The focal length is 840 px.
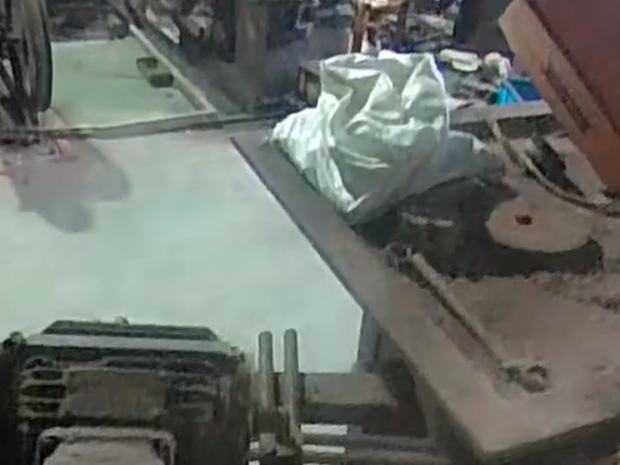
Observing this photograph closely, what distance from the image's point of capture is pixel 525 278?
110.1 centimetres

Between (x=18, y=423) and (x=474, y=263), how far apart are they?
0.623 metres

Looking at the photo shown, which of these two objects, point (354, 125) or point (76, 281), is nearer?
point (354, 125)

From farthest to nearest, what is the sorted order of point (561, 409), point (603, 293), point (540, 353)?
point (603, 293) → point (540, 353) → point (561, 409)

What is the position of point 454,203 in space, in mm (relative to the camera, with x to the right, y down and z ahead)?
(205, -42, 1189)

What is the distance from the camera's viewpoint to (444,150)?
4.006 ft

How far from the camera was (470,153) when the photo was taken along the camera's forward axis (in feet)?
4.080

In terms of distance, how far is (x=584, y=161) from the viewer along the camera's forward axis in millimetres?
1328

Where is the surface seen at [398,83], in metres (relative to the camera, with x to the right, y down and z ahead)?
(0.134, -0.228, 1.278)

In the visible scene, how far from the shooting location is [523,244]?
1.148 metres

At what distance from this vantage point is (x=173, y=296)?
8.589ft

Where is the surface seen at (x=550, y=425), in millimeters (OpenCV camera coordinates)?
(230, 185, 799)

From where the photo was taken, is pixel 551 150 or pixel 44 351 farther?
pixel 551 150

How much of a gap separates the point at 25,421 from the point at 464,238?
2.112 feet

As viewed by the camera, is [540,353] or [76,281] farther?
[76,281]

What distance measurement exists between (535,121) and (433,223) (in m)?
0.406

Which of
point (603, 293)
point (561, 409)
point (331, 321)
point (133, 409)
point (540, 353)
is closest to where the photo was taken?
point (133, 409)

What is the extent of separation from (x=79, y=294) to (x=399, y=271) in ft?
5.642

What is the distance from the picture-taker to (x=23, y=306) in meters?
2.518

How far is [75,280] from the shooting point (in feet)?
8.669

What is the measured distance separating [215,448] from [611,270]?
62.9cm

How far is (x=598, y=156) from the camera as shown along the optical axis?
4.245ft

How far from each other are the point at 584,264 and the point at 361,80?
1.365ft
